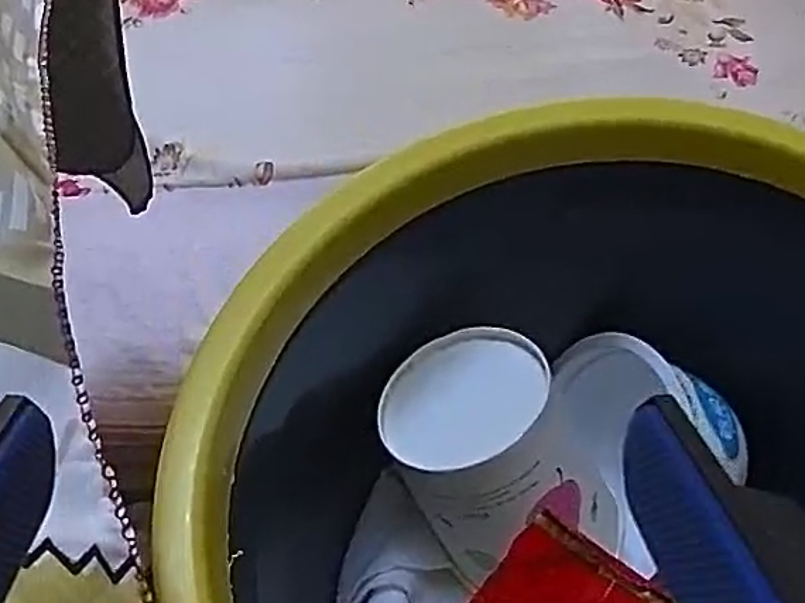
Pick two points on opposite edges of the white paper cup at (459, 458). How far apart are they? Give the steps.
Physical size ≈ 4.5 cm
Opposite edges: (408, 488), (545, 411)
Size in the image = sqrt((545 - 408)^2 + (488 - 411)^2) = 157 px
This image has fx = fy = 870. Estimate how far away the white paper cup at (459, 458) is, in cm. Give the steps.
Distance from the camera = focal length * physical size / size in the image = 870 * 4.5 / 157 = 24.9 cm
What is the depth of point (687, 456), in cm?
9.6
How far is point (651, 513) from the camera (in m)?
0.102
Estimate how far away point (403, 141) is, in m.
0.903
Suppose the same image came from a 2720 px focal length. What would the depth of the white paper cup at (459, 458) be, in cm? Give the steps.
Distance from the camera = focal length * physical size / size in the image = 2720 * 4.5 / 157 = 78.0 cm
